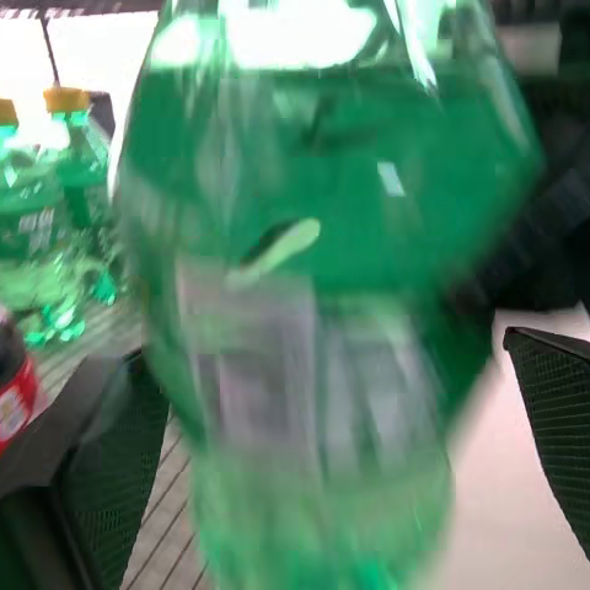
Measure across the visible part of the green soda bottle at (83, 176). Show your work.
Actual size ≈ 14.2 cm
Opposite edges: (53, 87), (118, 278)
Apparent size = sqrt((118 - 53)^2 + (278 - 87)^2) = 202 px
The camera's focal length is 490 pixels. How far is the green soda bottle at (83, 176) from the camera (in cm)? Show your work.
Distance = focal length * actual size / apparent size = 490 * 14.2 / 202 = 34.4 cm
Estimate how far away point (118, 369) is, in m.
0.074
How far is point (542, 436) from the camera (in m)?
0.088
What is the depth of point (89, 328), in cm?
35.4
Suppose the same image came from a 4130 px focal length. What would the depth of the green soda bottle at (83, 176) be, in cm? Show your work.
Distance = focal length * actual size / apparent size = 4130 * 14.2 / 202 = 290.3 cm
